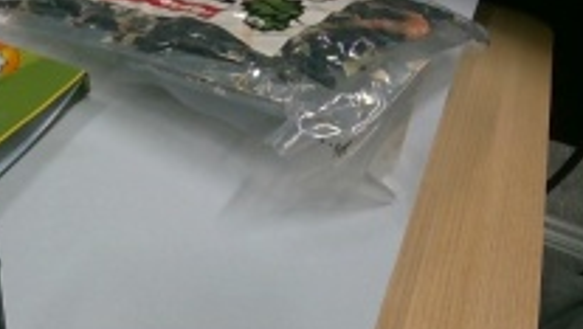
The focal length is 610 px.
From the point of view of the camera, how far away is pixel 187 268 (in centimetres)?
17.9

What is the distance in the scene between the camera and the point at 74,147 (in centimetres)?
21.9

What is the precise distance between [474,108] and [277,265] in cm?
18.8

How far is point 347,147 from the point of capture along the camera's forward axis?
246 millimetres

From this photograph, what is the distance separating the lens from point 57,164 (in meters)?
0.209

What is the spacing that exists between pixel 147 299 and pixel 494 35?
1.094ft

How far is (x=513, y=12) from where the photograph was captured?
1.533ft

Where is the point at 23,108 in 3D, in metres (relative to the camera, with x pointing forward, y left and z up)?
(0.205, 0.092, 0.019)

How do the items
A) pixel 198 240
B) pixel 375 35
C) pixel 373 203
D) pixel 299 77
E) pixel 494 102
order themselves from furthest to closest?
pixel 494 102 → pixel 375 35 → pixel 299 77 → pixel 373 203 → pixel 198 240

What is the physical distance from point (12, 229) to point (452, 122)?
8.69 inches

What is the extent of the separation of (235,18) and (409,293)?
0.465 ft

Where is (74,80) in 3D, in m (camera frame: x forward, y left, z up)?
(0.229, 0.082, 0.032)

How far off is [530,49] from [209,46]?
250mm

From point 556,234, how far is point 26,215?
124.8cm

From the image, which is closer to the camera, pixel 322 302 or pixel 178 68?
pixel 322 302

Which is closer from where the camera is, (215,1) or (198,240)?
(198,240)

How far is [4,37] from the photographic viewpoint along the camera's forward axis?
27.9cm

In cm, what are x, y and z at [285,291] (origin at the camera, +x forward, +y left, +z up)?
(17.9, 0.2, -3.8)

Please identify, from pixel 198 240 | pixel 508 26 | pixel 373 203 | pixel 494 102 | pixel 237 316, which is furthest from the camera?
pixel 508 26

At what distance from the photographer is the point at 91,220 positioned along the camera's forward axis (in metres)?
0.189

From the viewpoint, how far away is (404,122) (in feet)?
0.894

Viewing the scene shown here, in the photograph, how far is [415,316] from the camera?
206 mm

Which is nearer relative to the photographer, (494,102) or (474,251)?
(474,251)
